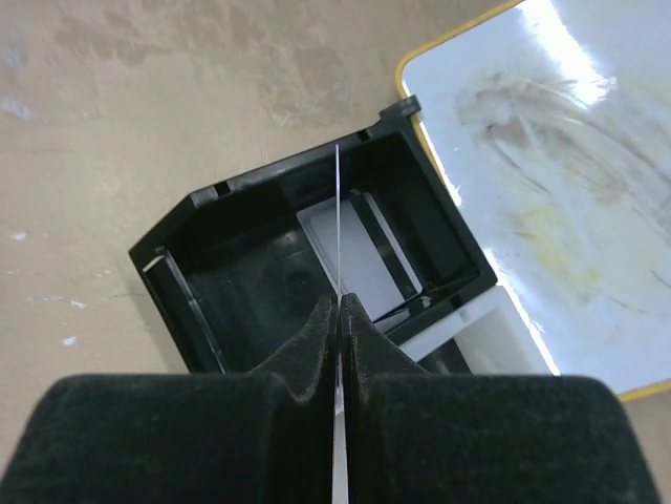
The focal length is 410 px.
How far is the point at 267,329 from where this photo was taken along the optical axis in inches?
10.72

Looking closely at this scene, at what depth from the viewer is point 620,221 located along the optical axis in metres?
0.286

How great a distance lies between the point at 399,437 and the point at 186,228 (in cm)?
21.1

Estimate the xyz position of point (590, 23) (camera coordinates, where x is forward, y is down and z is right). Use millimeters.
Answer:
(295, -170, 181)

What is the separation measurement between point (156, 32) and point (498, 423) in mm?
364

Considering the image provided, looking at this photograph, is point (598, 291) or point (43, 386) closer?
point (43, 386)

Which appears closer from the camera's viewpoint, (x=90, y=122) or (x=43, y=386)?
(x=43, y=386)

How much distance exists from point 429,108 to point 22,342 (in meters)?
0.313

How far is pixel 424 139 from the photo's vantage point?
1.038ft

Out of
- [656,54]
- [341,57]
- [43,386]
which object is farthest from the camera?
[341,57]

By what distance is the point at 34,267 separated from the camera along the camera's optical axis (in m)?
0.246

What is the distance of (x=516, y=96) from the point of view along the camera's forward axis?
0.997 ft

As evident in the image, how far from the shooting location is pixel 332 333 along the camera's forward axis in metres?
0.104

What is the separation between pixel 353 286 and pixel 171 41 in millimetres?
230

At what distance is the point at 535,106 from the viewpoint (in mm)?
301

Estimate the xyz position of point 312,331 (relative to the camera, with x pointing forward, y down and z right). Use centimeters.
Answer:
(10.5, 1.9, -0.7)

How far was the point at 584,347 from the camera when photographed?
289 mm

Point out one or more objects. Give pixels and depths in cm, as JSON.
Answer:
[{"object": "tray", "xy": [274, 179], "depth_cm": 22.0}]
